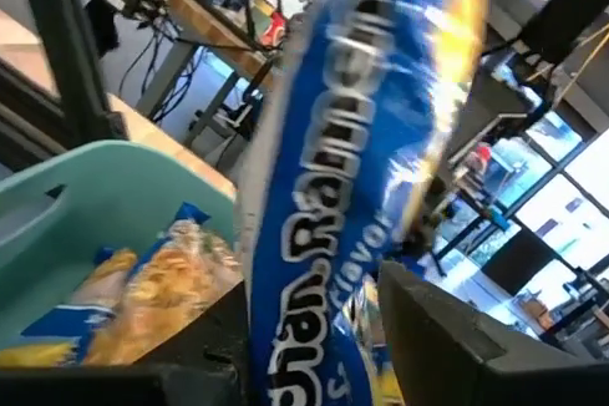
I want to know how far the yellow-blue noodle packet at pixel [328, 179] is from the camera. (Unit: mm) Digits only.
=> 66
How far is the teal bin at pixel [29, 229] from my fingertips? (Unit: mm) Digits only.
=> 120
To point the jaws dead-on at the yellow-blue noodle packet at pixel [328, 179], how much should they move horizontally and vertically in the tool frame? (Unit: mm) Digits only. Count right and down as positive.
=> (-6, -38)
